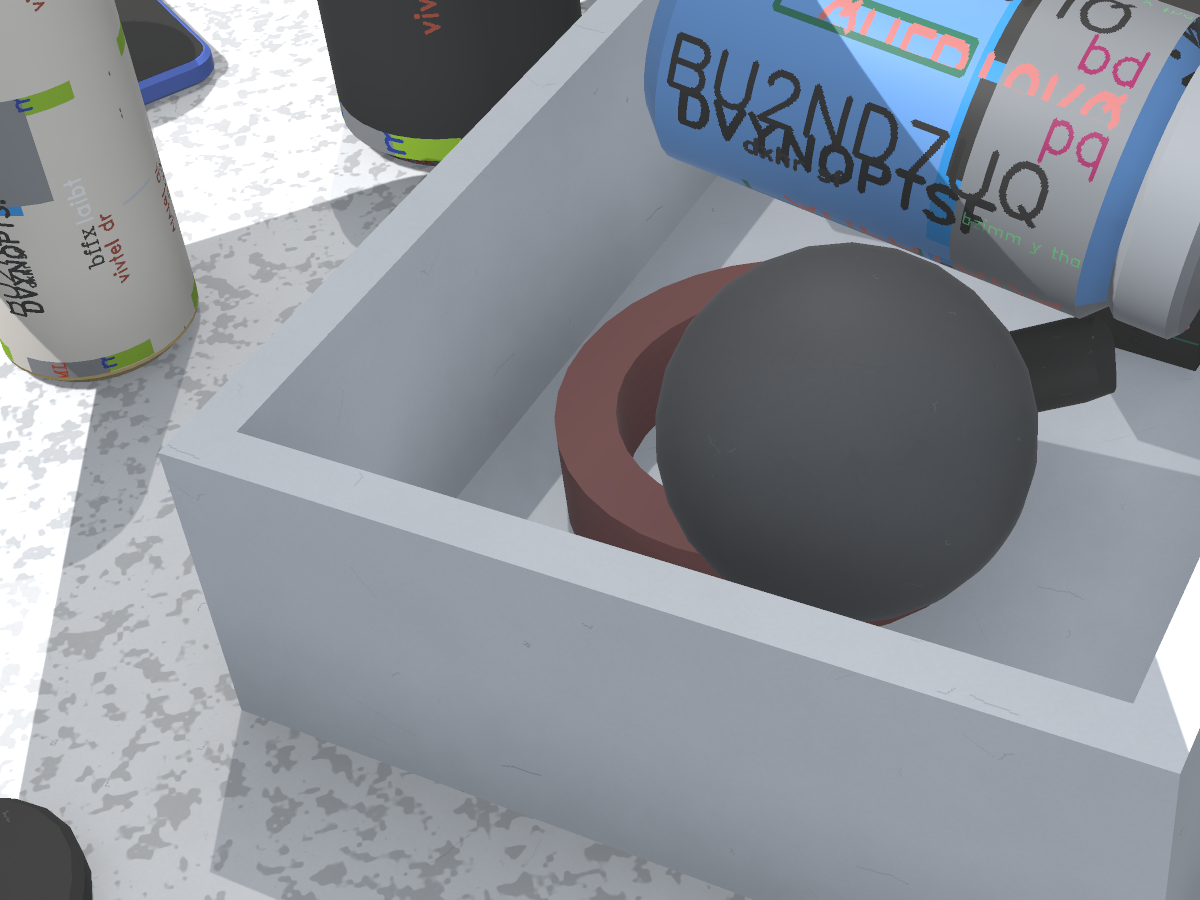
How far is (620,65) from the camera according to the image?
520 mm

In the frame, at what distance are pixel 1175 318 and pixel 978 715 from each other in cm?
11.5

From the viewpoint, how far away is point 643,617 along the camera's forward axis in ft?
1.213

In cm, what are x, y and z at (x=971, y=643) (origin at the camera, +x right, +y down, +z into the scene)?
(7.8, 4.1, 45.0)

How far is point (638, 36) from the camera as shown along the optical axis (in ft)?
1.720

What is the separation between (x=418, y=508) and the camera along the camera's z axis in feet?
1.286

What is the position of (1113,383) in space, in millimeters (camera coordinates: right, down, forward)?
(107, -14, 444)

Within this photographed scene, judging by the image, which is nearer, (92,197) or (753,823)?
(753,823)

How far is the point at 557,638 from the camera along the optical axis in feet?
1.268

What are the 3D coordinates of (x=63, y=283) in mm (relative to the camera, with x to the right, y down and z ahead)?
(-133, -41, 527)

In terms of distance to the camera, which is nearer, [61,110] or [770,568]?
[770,568]

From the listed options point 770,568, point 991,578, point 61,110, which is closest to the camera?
point 770,568

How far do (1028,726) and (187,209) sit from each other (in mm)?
347

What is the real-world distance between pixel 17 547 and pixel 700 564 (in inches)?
6.76

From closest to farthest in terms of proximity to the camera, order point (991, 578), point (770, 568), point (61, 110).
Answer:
point (770, 568) < point (991, 578) < point (61, 110)

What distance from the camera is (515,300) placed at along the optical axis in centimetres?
50.2

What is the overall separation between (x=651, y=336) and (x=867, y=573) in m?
0.129

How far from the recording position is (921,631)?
1.488 feet

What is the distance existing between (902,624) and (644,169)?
0.151 m

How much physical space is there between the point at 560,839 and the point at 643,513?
0.073m

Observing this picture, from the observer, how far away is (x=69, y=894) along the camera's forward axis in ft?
1.364

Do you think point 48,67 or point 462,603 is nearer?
point 462,603

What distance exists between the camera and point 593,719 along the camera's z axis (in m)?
0.397
